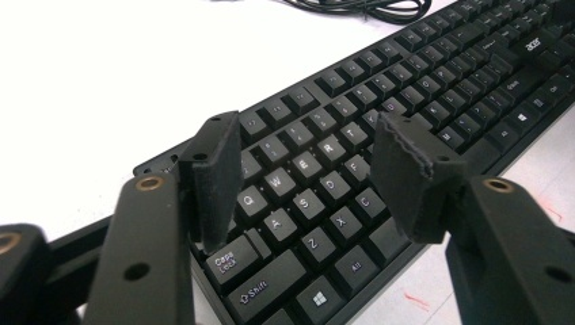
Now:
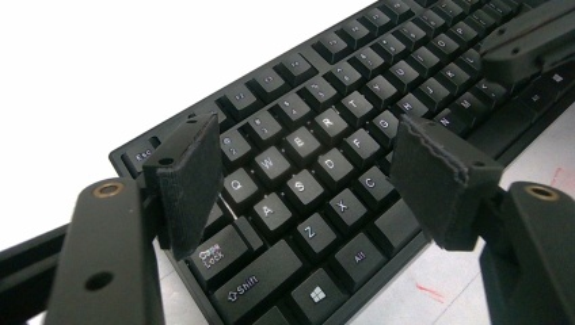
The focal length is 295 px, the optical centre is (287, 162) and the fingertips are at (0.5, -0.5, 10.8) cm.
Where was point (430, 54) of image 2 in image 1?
[416, 93]
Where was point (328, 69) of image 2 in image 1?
[329, 102]
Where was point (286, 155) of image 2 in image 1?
[292, 175]
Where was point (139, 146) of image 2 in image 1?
[161, 163]
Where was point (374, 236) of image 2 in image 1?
[369, 248]
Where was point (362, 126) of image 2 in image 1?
[358, 152]
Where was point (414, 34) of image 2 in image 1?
[402, 75]
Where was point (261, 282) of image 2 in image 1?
[269, 286]
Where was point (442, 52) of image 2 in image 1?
[426, 91]
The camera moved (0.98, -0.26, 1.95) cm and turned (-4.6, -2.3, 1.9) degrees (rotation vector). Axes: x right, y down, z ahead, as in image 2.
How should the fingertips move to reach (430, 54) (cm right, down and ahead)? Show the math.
Same point in image 1: (416, 93)
Lens distortion: small
Corrected for the turn = (416, 93) rotated by (4.6, 2.3, -1.9) degrees = (431, 61)
Disparity in y = 61 - 54 = 7 px, too small to triangulate
Depth: about 17.4 cm
Right of the camera = (x - centre x) * depth / focal length = (430 - 287) * 17.4 / 295 = 8.4 cm
Down from the camera = (y - centre y) * depth / focal length = (54 - 162) * 17.4 / 295 = -6.4 cm
From the fingertips = (right, down, depth) - fingertips = (8.4, -6.4, 17.4) - (0.5, -0.5, 10.8) = (7.9, -5.9, 6.6) cm
Between the fingers? no
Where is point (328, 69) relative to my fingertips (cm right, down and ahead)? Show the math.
Same point in image 1: (329, 102)
Lens distortion: small, but the shift is too small to rely on once the turn is undone
Depth: about 17.0 cm
Right of the camera = (x - centre x) * depth / focal length = (328 - 287) * 17.0 / 295 = 2.4 cm
Down from the camera = (y - centre y) * depth / focal length = (69 - 162) * 17.0 / 295 = -5.4 cm
From the fingertips = (right, down, depth) - fingertips = (2.4, -5.4, 17.0) - (0.5, -0.5, 10.8) = (1.9, -4.9, 6.2) cm
Between the fingers? no
